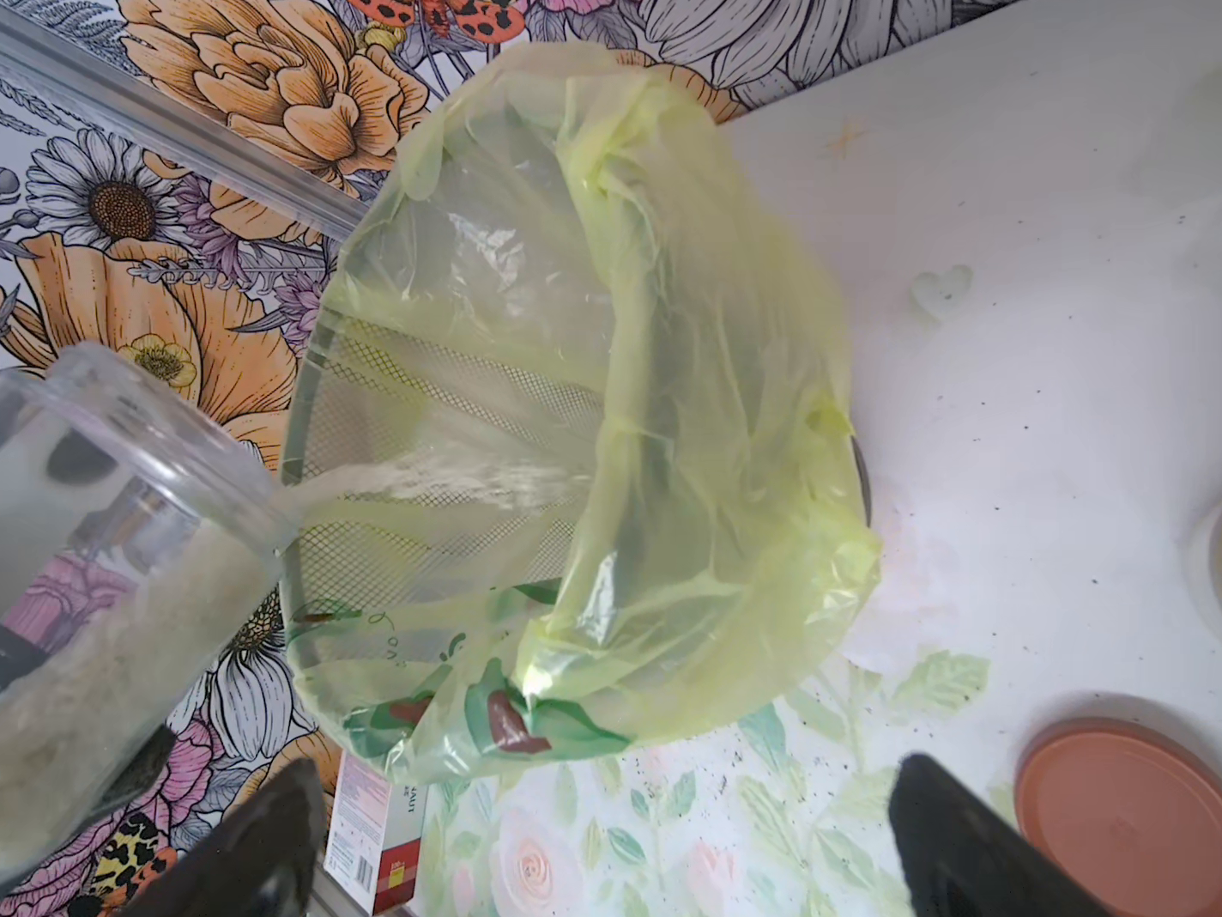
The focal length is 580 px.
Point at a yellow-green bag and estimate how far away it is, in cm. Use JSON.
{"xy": [470, 672], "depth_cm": 16.8}
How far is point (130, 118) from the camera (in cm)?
56.3
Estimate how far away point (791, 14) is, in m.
0.40
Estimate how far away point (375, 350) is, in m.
0.30
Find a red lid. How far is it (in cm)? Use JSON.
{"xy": [1128, 811], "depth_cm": 26.1}
